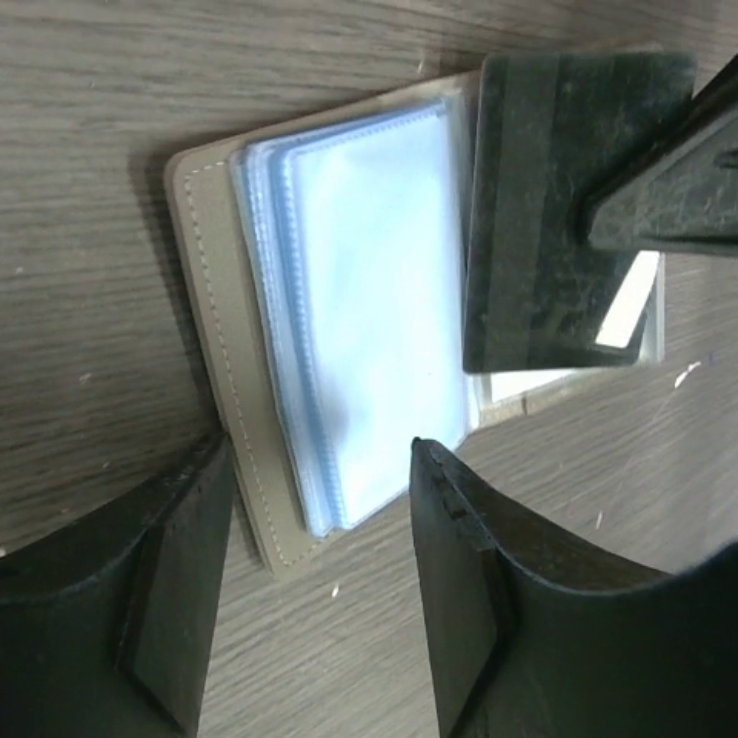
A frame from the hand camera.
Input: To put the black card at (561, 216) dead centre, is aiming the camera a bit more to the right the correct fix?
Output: yes
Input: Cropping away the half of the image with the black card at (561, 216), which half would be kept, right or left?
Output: left
